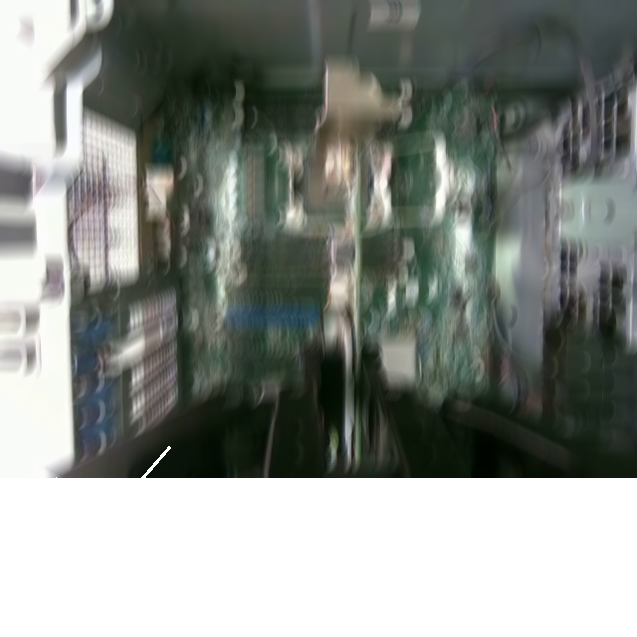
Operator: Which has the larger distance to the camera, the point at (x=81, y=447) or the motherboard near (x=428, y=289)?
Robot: The motherboard near (x=428, y=289)
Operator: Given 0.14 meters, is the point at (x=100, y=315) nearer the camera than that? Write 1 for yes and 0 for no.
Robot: 0
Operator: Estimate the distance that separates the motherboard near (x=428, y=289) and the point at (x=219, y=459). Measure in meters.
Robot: 0.285 meters
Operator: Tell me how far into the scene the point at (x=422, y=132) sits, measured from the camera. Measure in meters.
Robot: 0.347 meters
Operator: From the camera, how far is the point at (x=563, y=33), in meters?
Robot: 0.252 meters
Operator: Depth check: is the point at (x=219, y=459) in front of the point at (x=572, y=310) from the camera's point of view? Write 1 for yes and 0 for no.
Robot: 1
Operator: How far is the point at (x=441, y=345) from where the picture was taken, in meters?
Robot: 0.352 meters
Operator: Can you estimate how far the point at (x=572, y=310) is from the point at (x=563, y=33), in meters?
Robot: 0.222 meters
